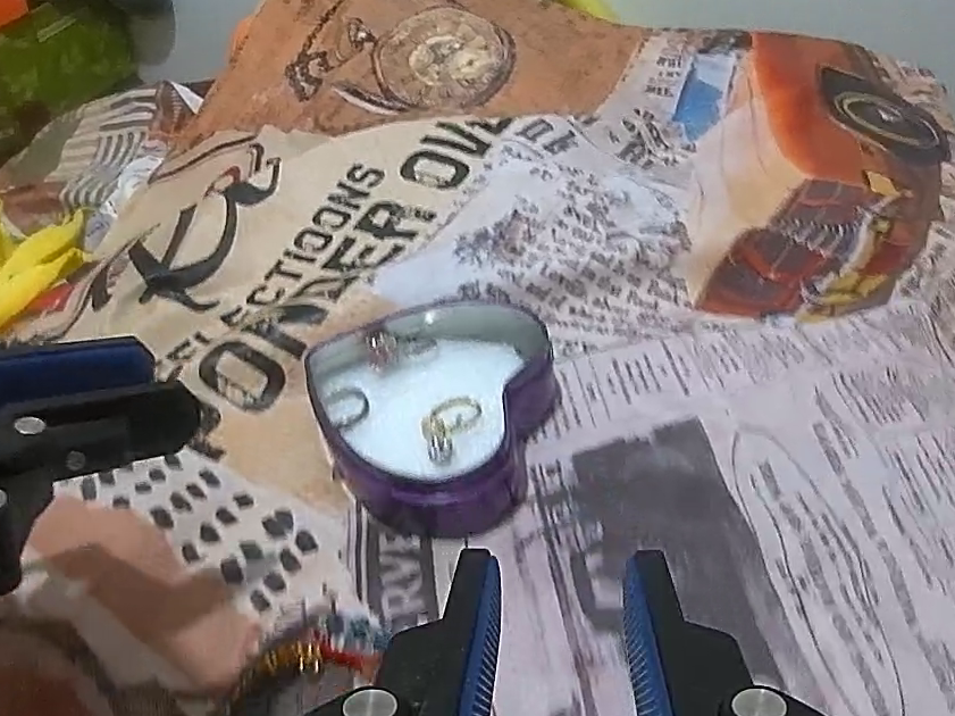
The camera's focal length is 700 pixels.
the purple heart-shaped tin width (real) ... 9.3 centimetres.
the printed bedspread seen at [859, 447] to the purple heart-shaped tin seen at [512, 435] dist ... 14.0 centimetres.
